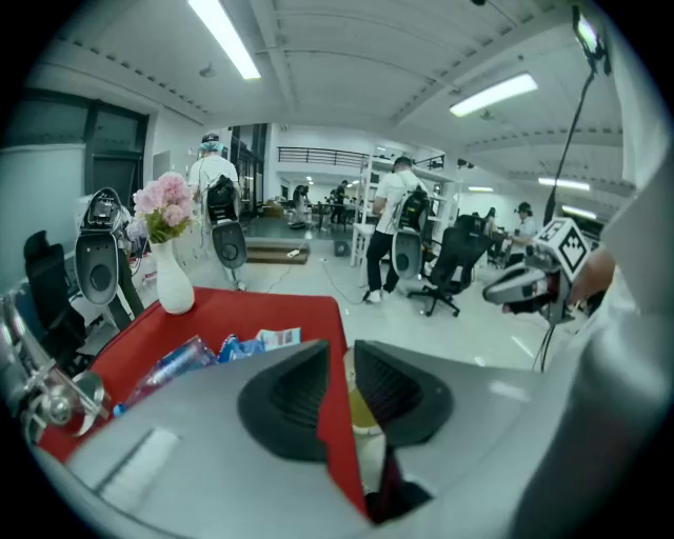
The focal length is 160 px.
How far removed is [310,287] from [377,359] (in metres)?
2.01

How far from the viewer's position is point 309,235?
373.3 centimetres

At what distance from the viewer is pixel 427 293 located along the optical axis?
6.227ft

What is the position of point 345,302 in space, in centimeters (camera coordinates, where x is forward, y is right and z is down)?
(180.7, 10.1, 46.8)

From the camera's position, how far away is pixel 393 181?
1.32 meters

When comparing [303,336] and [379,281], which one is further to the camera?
[379,281]

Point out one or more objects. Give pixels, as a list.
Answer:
- bottle (170,367)

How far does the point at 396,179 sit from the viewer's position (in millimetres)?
1319

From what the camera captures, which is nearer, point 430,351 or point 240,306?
point 240,306

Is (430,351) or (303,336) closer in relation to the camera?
(303,336)

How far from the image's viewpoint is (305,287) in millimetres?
2033

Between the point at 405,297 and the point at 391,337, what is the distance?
788mm

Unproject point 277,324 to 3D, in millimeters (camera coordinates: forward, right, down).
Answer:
(370, -150, 157)

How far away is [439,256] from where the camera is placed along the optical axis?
4.832 ft

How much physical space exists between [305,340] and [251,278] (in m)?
2.14

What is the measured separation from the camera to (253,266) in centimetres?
247.3

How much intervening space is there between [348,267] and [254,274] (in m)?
1.52

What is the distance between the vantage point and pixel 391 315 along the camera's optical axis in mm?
1628
